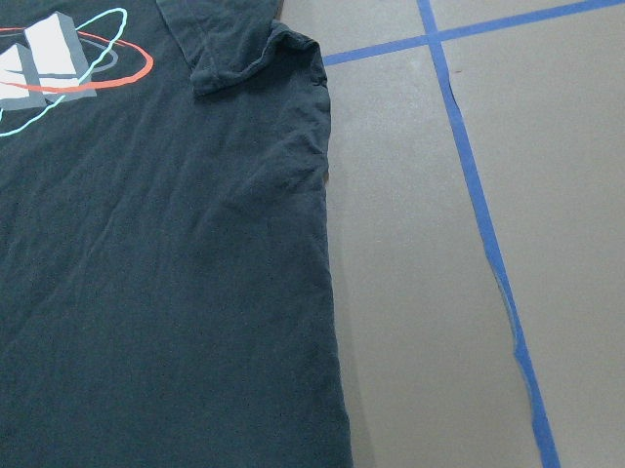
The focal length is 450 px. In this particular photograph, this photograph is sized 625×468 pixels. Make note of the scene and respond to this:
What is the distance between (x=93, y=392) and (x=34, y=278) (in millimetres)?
104

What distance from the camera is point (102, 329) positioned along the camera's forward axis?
32.5 centimetres

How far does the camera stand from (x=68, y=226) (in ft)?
1.173

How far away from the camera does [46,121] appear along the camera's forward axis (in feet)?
1.300

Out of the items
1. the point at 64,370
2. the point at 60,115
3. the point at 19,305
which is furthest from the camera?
the point at 60,115

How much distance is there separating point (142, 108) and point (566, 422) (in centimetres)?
38.9

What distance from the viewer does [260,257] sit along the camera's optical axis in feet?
1.072

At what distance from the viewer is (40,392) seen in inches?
12.45

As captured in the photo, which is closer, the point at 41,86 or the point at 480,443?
the point at 480,443

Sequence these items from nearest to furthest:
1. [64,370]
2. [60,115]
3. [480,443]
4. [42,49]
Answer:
[480,443] → [64,370] → [60,115] → [42,49]

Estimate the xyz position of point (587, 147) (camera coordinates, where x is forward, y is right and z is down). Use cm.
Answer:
(32.2, 19.5, -6.1)

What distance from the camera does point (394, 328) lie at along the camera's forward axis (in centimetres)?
29.9

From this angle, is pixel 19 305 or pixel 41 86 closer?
pixel 19 305

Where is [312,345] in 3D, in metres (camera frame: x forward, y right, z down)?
(0.298, -0.001, 0.075)

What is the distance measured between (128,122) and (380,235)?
235mm

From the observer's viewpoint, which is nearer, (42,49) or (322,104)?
(322,104)

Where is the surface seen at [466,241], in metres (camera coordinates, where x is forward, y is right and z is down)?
(0.312, 0.105, 0.006)

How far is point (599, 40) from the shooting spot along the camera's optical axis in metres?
0.350

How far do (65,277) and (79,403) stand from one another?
94mm

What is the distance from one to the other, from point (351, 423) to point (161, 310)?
0.501 ft

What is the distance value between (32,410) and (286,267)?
202 mm

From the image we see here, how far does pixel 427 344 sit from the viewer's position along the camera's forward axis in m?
0.292

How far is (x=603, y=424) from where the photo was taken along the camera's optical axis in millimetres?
263
